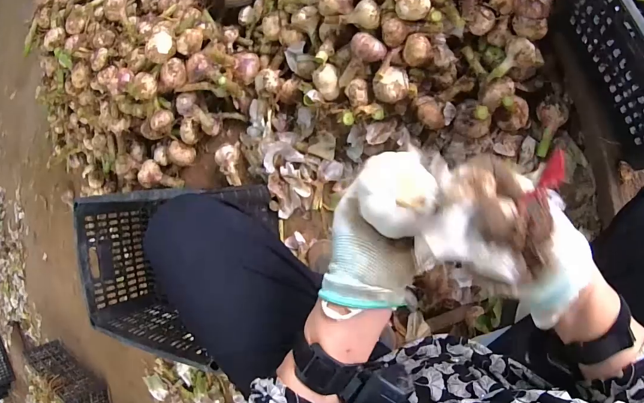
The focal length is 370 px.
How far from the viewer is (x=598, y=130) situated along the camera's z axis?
437 mm

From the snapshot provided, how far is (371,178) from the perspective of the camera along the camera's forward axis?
0.874ft

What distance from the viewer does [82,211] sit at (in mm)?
707

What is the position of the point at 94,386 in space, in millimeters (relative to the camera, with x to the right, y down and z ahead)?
(-930, 691, 1111)

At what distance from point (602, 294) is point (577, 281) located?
0.106 feet

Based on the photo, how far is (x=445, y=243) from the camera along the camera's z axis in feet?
0.669

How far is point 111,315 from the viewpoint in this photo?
2.471 feet

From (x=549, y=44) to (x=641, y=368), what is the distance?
1.706 ft

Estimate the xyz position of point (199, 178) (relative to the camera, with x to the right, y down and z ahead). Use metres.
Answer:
(-0.283, -0.053, 0.820)

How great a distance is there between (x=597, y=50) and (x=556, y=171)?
22.8 centimetres

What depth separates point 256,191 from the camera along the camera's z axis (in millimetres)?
654

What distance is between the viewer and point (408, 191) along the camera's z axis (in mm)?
261

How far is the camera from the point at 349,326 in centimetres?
27.2

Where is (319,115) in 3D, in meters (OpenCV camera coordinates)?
(-0.006, -0.145, 0.614)

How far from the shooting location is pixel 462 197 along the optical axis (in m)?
0.209
